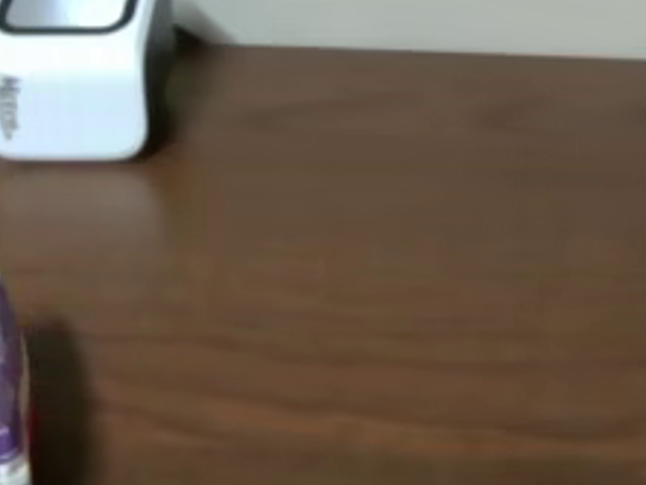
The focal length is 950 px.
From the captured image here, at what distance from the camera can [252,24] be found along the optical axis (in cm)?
60.6

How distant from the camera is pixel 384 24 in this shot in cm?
59.2

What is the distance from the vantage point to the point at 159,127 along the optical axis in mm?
524

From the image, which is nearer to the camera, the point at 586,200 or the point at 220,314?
the point at 220,314

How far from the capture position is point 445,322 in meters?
0.38

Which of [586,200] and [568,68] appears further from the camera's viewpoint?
[568,68]

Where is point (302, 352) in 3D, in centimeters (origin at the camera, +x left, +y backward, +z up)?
(0.7, -36.6, -4.1)

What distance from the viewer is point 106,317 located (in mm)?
391

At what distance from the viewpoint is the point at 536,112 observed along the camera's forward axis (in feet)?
1.71

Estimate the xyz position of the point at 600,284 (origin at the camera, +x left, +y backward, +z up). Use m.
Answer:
(-0.116, -0.389, -0.017)

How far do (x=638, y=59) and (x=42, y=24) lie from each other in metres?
0.35

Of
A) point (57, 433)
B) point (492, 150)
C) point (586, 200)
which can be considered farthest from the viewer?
point (492, 150)

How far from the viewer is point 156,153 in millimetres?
502

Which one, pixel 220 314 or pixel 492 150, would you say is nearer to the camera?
pixel 220 314

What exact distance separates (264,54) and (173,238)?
0.21m

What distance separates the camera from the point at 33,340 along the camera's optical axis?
38.1 cm

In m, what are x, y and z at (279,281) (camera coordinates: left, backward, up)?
(0.017, -0.404, -0.016)

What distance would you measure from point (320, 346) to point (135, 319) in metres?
0.08

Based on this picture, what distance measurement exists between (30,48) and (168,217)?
109 millimetres

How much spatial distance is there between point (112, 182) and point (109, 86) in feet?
0.16

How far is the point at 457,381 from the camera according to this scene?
1.141 feet

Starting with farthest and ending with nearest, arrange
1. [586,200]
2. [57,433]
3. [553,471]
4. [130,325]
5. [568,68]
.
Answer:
[568,68] → [586,200] → [130,325] → [57,433] → [553,471]

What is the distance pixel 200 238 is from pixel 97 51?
109 millimetres
